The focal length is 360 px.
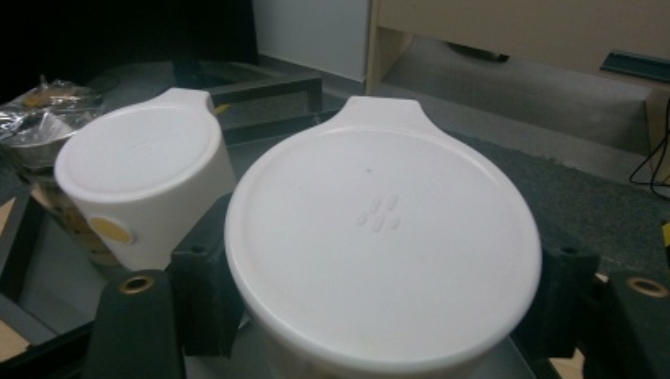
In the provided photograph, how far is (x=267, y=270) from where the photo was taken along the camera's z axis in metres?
0.06

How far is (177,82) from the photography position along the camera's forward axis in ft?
5.24

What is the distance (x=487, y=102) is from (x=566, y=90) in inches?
17.79

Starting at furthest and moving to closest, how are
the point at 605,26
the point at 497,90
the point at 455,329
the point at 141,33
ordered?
the point at 497,90
the point at 141,33
the point at 605,26
the point at 455,329

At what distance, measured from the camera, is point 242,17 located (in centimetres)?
157.2

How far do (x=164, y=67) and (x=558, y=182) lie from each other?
1.85 m

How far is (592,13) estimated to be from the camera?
1141 mm

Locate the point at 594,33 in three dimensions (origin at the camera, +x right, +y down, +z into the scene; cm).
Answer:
(86.4, -52.1, 118.0)

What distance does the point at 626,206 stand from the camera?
4.331ft

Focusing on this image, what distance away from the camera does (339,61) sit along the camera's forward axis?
1.72 meters

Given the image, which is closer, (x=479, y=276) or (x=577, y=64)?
(x=479, y=276)

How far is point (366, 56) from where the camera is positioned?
5.349 feet

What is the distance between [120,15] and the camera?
1418mm

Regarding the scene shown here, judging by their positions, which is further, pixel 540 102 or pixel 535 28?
pixel 540 102

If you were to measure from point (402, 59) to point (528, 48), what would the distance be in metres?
0.85

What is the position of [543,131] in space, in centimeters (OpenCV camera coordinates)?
(95.4, -26.5, 162.3)

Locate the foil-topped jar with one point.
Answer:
(36, 115)

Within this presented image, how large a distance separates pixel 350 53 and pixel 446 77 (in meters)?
0.60
